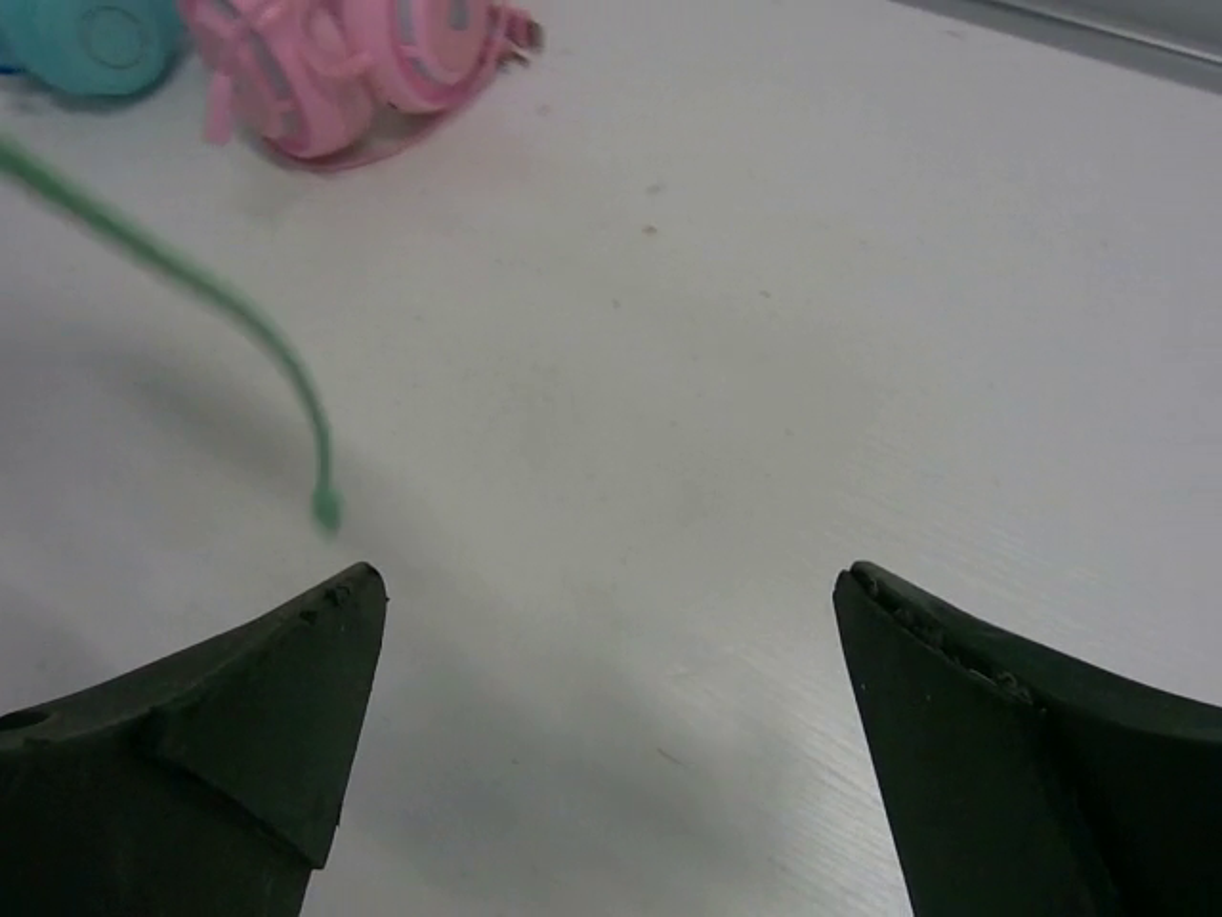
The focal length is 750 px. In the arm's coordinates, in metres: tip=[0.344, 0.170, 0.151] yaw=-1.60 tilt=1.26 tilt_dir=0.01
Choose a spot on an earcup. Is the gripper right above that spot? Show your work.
Earcup: at (426, 46)
Going straight down, the gripper lands at: (660, 691)
Error right in the picture ~ -0.106 m
Error up in the picture ~ 0.306 m
Picture right, in the arm's axes = (cos(yaw), sin(yaw)) = (cos(-1.60), sin(-1.60)) = (-0.029, -1.000)
Picture up, in the arm's axes = (-sin(yaw), cos(yaw)) = (1.000, -0.029)
Move = error right * picture right + error up * picture up = -0.106 * (-0.029, -1.000) + 0.306 * (1.000, -0.029) = (0.309, 0.097) m
Goal = tip + move = (0.344, 0.170) + (0.309, 0.097) = (0.653, 0.267) m
Distance to move = sqrt(0.309**2 + 0.097**2) = 0.324 m
Lined up (within 0.02 m)? 0.324 >= 0.02, so no
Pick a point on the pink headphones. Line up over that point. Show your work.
Pink headphones: at (308, 67)
Going straight down, the gripper lands at: (660, 691)
Error right in the picture ~ -0.155 m
Error up in the picture ~ 0.278 m
Picture right, in the arm's axes = (cos(yaw), sin(yaw)) = (cos(-1.60), sin(-1.60)) = (-0.029, -1.000)
Picture up, in the arm's axes = (-sin(yaw), cos(yaw)) = (1.000, -0.029)
Move = error right * picture right + error up * picture up = -0.155 * (-0.029, -1.000) + 0.278 * (1.000, -0.029) = (0.282, 0.147) m
Goal = tip + move = (0.344, 0.170) + (0.282, 0.147) = (0.626, 0.317) m
Distance to move = sqrt(0.282**2 + 0.147**2) = 0.318 m
Lined up before the move (within 0.02 m)? 0.318 >= 0.02, so no
